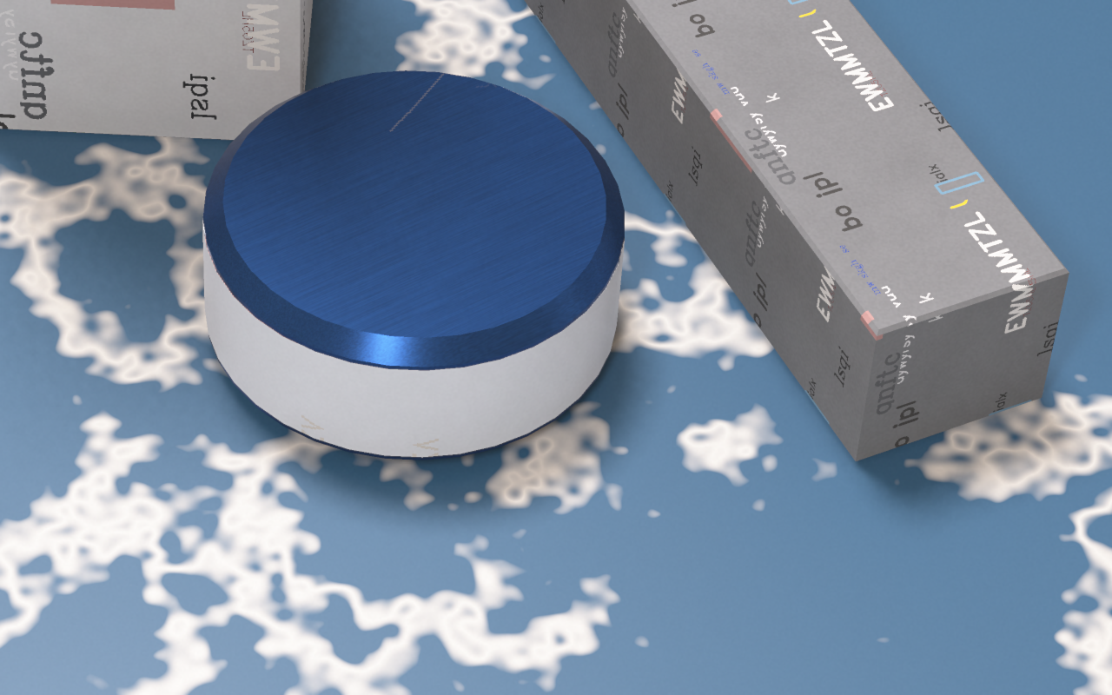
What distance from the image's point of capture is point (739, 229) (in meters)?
0.750

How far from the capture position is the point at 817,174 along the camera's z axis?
0.734 meters

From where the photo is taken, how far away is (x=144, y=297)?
75.3 cm

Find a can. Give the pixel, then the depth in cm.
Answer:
(412,264), 71.4 cm

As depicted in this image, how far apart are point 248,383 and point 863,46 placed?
149 mm

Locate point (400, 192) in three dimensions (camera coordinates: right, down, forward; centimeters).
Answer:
(-3.1, -3.1, 72.8)

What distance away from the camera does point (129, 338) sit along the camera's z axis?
2.443 feet

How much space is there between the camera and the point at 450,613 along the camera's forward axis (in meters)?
0.699

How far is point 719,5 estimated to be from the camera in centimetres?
76.8

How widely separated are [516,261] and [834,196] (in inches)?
2.62

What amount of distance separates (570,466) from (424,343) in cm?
4.6

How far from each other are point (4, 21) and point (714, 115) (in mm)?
151

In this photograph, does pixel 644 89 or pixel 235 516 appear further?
pixel 644 89

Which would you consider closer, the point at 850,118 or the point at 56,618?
the point at 56,618

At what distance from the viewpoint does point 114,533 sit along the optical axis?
0.708 meters

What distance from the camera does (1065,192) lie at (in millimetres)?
790

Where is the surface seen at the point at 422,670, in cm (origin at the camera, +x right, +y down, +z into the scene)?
(-2.5, 6.1, 68.9)
